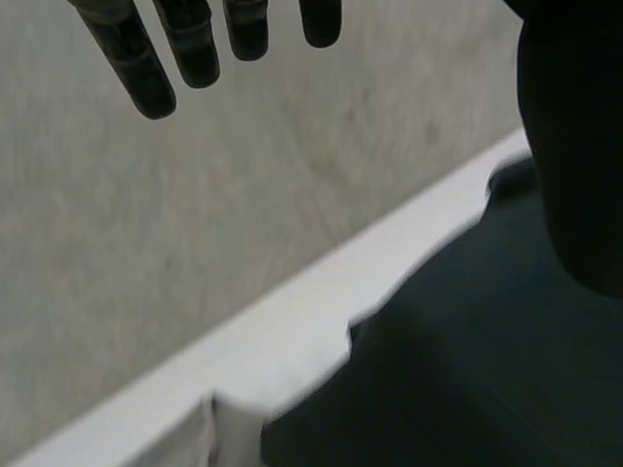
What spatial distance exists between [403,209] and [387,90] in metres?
0.173

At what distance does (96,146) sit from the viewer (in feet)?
1.736

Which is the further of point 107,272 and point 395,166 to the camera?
point 395,166

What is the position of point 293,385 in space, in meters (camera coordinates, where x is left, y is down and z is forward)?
(0.014, 0.121, 0.372)

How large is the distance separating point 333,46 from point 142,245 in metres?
0.360

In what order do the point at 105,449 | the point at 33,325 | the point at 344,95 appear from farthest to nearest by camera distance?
1. the point at 344,95
2. the point at 33,325
3. the point at 105,449

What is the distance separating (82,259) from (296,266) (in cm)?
25.6

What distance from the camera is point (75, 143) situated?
522 mm

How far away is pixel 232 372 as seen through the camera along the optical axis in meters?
0.454

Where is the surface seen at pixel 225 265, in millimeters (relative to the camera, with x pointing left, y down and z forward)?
(108, 41, 593)

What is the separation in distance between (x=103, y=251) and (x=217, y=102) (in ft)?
0.729

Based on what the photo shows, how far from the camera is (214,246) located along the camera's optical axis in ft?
1.921

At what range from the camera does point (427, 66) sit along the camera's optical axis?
674 mm

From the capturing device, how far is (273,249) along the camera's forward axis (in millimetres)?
613

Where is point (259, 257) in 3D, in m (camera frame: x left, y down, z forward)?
(0.067, 0.031, 0.607)

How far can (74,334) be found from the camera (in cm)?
53.9

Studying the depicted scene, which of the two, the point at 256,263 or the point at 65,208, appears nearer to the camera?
the point at 65,208

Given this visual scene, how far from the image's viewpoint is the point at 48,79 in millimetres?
507

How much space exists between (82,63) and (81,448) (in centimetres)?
40.6

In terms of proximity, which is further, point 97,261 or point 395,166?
point 395,166

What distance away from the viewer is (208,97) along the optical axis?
56.7 centimetres

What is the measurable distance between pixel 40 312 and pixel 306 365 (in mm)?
325

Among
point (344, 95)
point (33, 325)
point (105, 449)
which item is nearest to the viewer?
point (105, 449)
